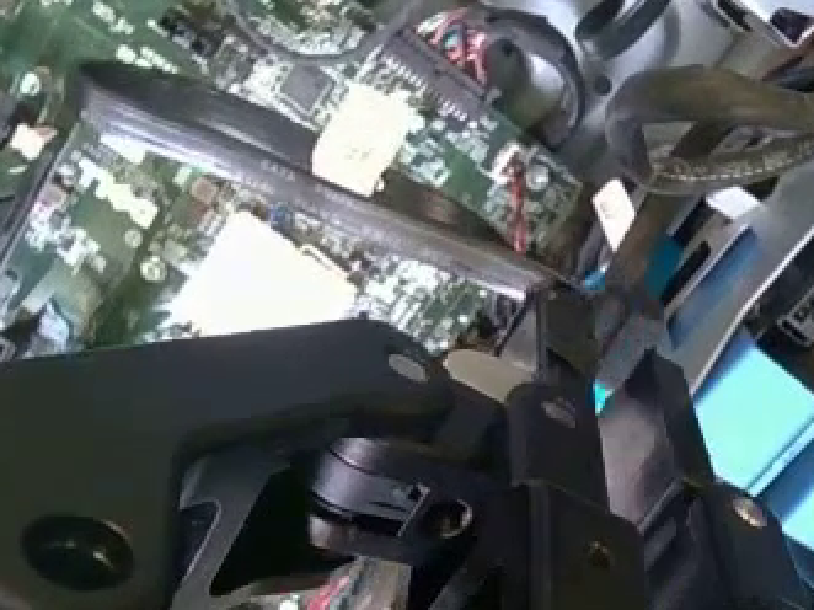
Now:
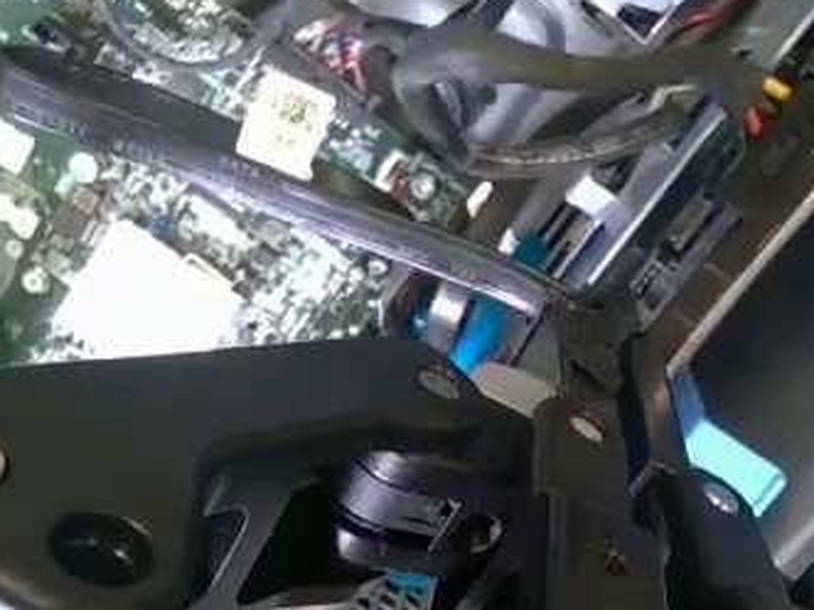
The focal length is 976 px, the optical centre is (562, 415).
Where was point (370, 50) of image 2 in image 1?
[492, 43]
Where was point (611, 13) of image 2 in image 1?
[763, 17]
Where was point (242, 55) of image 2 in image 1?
[363, 47]
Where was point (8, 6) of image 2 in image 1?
out of view
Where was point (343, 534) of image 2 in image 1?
on the gripper
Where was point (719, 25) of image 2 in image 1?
out of view
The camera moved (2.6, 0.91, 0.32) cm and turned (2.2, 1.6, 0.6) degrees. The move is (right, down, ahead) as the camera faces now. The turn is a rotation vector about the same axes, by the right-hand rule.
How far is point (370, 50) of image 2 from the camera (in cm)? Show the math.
Same point in image 1: (492, 43)
Lens distortion: small
With the camera's turn undone = (492, 43) rotated by (-2.2, -1.6, -0.6) degrees = (462, 85)
Shift in x = 462 − 370 = 92 px
Pixels from centre = 462 − 562 = -100 px
Depth = (focal length × move right − pixels from centre × move ahead) / shift = (976 × 2.6 − (-100) × 0.32) / 92 = (2537.6 − (-32)) / 92 = 2569.6 / 92 = 27.9 cm
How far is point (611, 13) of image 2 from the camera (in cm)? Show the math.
Same point in image 1: (763, 17)
Lens distortion: small
With the camera's turn undone = (763, 17) rotated by (-2.2, -1.6, -0.6) degrees = (728, 60)
Shift in x = 728 − 611 = 117 px
Pixels from centre = 728 − 562 = 166 px
Depth = (focal length × move right − pixels from centre × move ahead) / shift = (976 × 2.6 − 166 × 0.32) / 117 = (2537.6 − 53.12) / 117 = 2484.48 / 117 = 21.2 cm
